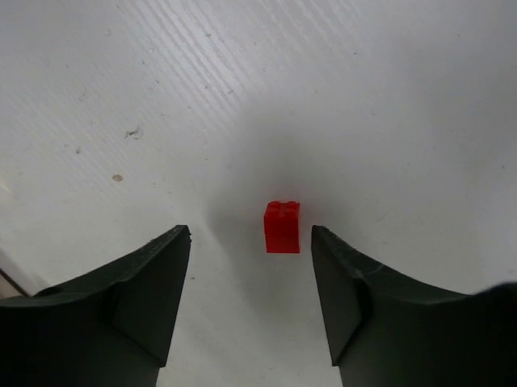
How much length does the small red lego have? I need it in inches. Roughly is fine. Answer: 1 inch
